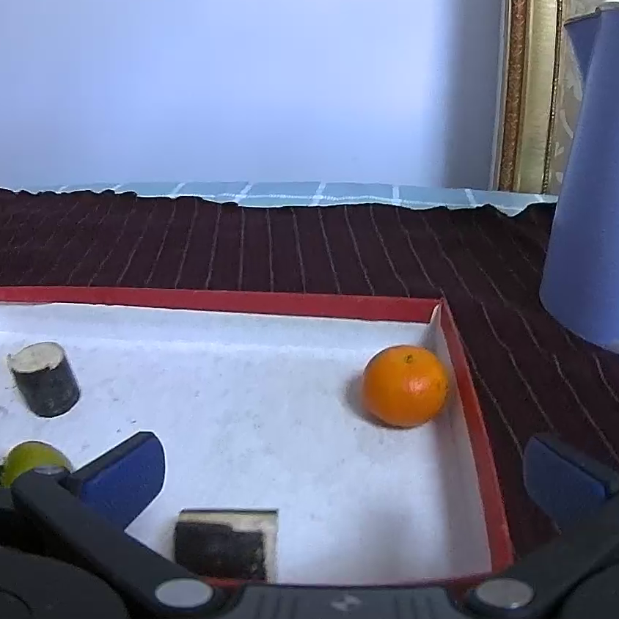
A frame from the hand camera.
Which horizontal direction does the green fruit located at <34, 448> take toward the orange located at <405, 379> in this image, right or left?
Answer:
Right.
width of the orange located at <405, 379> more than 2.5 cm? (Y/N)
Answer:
Y.
